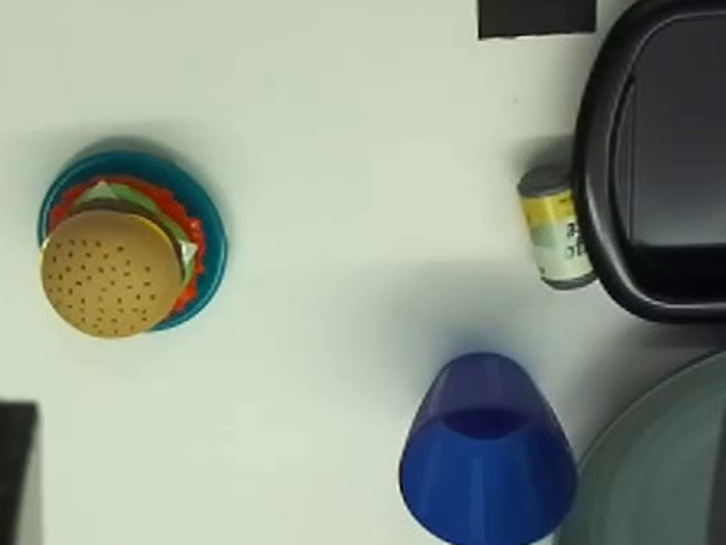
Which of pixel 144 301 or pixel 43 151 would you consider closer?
pixel 144 301

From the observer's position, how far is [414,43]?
595mm

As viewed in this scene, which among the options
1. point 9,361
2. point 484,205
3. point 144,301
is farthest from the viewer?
point 9,361

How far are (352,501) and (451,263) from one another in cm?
15.1

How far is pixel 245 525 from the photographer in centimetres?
71.0

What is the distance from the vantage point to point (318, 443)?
68.5cm

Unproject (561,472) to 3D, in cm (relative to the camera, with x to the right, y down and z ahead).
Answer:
(8.7, 9.1, 59.1)

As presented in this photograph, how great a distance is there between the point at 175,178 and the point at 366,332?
5.02 inches

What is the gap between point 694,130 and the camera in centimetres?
59.7

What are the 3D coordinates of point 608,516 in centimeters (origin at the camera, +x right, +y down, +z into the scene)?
(12.2, 12.6, 67.6)

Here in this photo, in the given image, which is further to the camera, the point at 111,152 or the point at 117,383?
the point at 117,383

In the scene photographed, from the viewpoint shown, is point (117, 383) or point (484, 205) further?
point (117, 383)

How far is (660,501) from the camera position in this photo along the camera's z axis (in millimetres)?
673

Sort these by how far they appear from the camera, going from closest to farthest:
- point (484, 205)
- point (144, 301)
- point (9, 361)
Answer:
point (144, 301), point (484, 205), point (9, 361)

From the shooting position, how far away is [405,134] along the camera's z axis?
2.011ft

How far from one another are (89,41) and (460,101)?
181 millimetres

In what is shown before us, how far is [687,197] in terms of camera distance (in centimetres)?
61.1

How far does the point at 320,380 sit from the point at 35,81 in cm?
21.6

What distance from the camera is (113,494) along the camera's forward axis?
710mm

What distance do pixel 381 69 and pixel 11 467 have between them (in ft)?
1.59

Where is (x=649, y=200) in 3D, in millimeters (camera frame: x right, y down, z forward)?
(129, -33, 612)

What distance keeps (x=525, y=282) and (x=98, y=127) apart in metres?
0.23

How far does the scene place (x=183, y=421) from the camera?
68.7cm
